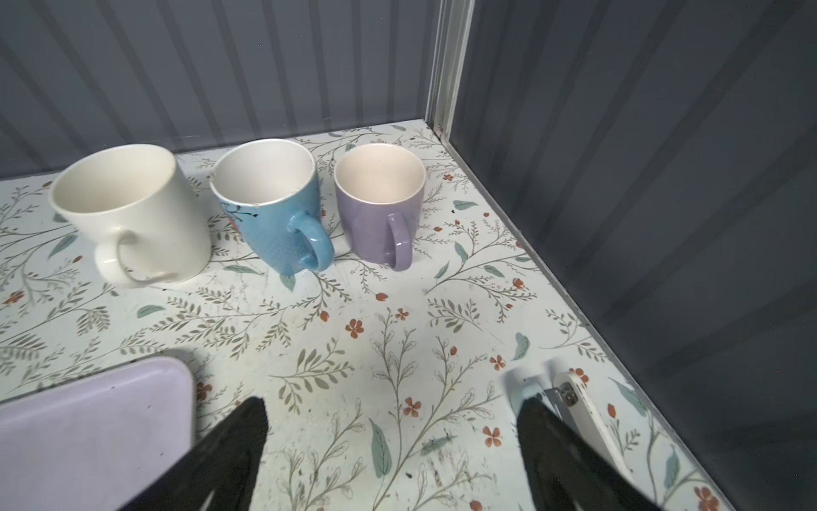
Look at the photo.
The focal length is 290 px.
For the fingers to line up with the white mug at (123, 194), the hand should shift 24 centimeters left.
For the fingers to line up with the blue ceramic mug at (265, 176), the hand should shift 12 centimeters left.
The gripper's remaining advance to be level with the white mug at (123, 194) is 19 centimeters.
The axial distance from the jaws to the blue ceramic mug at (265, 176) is 21 centimeters.
